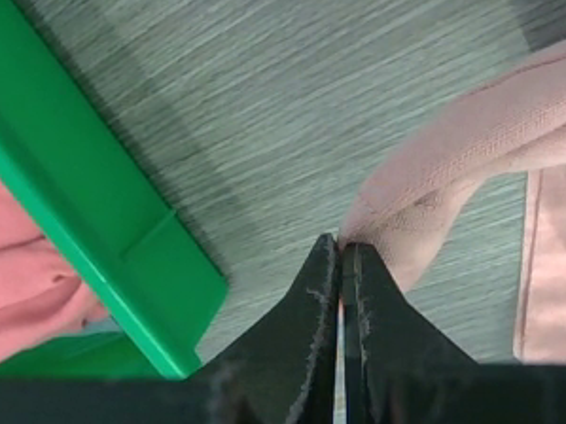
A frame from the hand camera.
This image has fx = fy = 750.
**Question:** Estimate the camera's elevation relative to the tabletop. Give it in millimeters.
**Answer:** The camera is 231 millimetres above the tabletop.

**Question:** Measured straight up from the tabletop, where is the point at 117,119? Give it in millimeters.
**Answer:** Measured up from the tabletop, the point at 117,119 is at 0 millimetres.

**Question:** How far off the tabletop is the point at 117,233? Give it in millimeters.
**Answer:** The point at 117,233 is 39 millimetres above the tabletop.

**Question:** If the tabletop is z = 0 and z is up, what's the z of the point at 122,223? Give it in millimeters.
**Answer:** Measured up from the tabletop, the point at 122,223 is at 33 millimetres.

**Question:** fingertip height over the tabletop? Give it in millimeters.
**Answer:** The fingertips are 118 millimetres off the tabletop.

